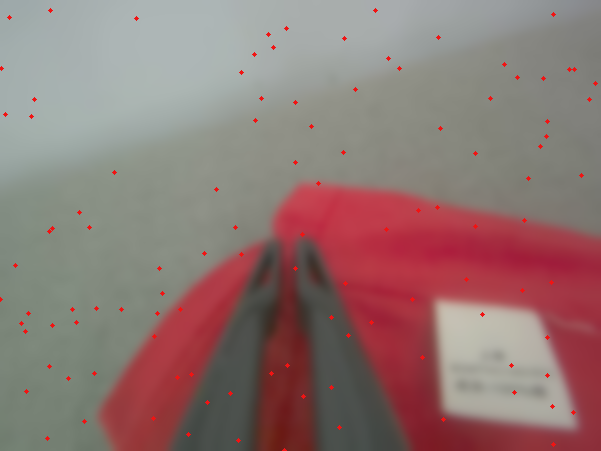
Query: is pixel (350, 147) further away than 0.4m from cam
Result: no
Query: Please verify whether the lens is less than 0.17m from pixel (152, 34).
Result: no
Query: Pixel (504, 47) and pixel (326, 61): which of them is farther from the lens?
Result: pixel (326, 61)
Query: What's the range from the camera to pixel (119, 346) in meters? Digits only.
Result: 0.122
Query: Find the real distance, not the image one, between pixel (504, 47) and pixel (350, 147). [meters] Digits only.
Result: 0.160
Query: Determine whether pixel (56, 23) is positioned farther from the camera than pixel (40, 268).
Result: yes
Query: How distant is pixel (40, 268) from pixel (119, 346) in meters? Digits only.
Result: 0.068
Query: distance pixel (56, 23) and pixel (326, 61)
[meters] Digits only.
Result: 0.273
